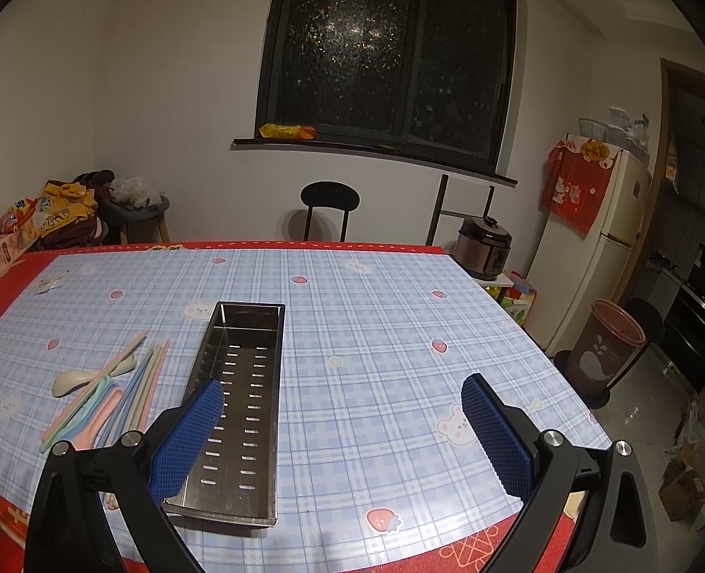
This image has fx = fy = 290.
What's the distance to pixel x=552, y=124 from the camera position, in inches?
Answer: Approximately 52.8 inches
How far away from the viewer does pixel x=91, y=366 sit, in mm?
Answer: Approximately 269 millimetres
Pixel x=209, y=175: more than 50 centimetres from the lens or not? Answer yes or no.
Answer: Yes
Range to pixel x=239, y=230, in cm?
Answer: Approximately 134.4 centimetres
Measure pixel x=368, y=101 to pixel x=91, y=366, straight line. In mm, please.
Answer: Approximately 1511 millimetres
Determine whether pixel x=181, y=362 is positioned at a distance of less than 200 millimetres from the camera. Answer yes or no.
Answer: No
